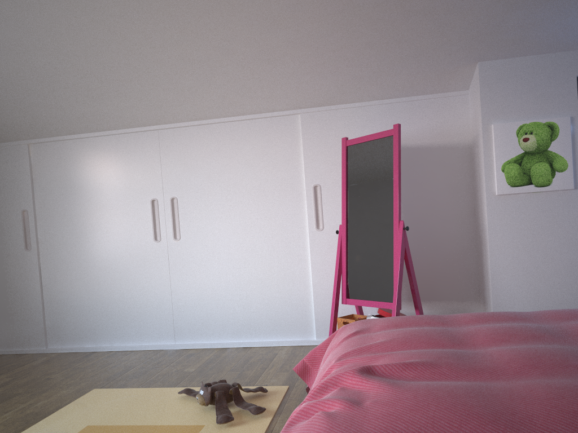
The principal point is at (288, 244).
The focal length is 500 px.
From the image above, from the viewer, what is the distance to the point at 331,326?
3358 millimetres

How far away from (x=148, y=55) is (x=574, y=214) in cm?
274

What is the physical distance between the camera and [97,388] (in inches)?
120

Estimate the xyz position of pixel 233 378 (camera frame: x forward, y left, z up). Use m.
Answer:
(3.05, 0.34, -0.82)

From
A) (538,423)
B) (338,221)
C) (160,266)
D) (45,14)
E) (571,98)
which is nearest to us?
(538,423)

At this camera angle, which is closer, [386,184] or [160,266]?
[386,184]

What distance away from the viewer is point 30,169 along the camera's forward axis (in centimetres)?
410

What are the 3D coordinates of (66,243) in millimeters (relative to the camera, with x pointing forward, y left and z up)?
(4094, 1819, 6)

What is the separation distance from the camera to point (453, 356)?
60.0 inches

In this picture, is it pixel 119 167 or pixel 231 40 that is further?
pixel 119 167

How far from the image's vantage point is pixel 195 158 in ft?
12.7

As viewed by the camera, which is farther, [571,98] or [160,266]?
[160,266]

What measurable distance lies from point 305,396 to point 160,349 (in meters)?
1.71

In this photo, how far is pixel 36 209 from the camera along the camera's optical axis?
4.13 meters

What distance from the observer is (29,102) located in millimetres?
3455

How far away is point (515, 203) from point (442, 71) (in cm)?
96

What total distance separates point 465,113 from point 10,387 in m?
3.56

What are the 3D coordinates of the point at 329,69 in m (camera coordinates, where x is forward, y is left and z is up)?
(3.15, -0.26, 1.10)

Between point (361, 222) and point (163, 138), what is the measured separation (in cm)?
173

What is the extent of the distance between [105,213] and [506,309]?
3.05 metres

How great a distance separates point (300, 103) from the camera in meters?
3.59

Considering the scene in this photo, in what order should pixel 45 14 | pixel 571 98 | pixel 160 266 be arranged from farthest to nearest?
pixel 160 266
pixel 571 98
pixel 45 14

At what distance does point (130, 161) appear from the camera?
397 centimetres
